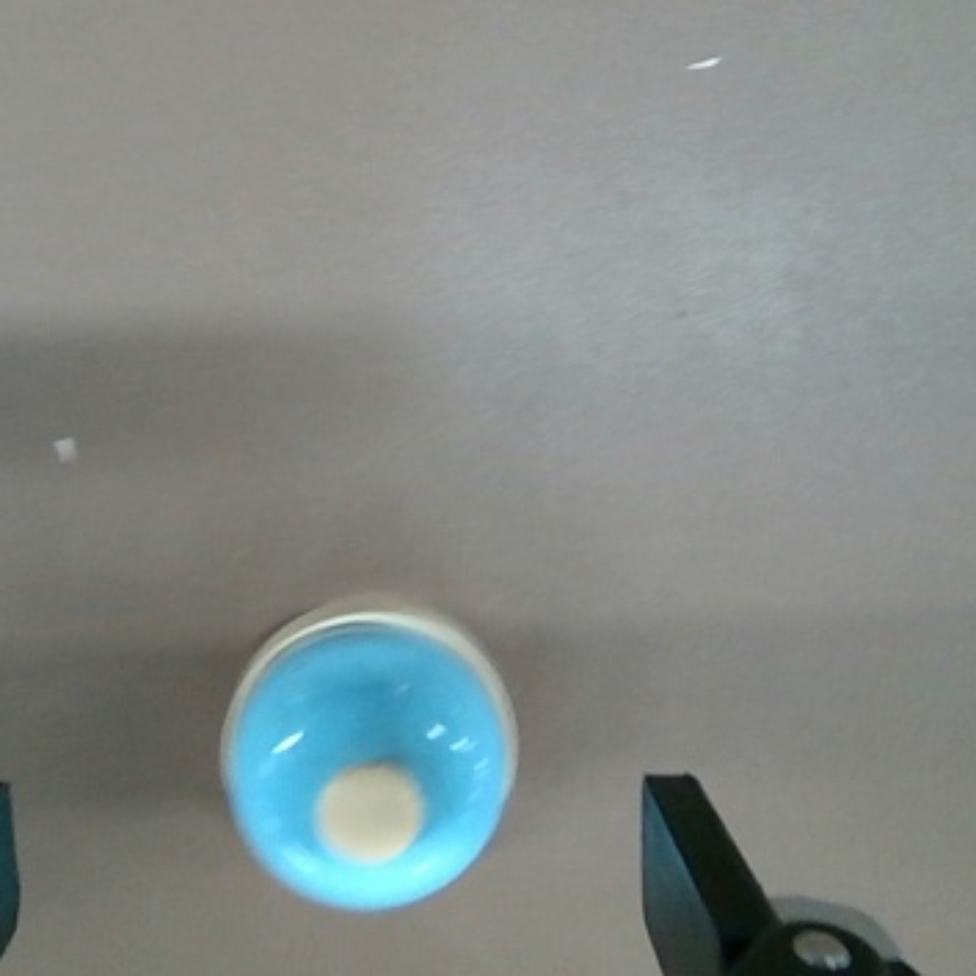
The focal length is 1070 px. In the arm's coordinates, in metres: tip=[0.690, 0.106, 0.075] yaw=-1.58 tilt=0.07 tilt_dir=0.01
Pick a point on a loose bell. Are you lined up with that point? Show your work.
Loose bell: at (370, 756)
Going straight down, the gripper lands at: (341, 702)
Gap right in the picture ~ 0.005 m
Gap up in the picture ~ -0.009 m
Picture right, in the arm's axes = (cos(yaw), sin(yaw)) = (cos(-1.58), sin(-1.58)) = (-0.009, -1.000)
Picture up, in the arm's axes = (-sin(yaw), cos(yaw)) = (1.000, -0.009)
Move = gap right * picture right + gap up * picture up = 0.005 * (-0.009, -1.000) + (-0.009) * (1.000, -0.009) = (-0.009, -0.005) m
Goal = tip + move = (0.690, 0.106) + (-0.009, -0.005) = (0.681, 0.101) m
Length of the move = sqrt((-0.009)**2 + (-0.005)**2) = 0.010 m
Lined up (within 0.02 m)? 0.010 < 0.02, so yes
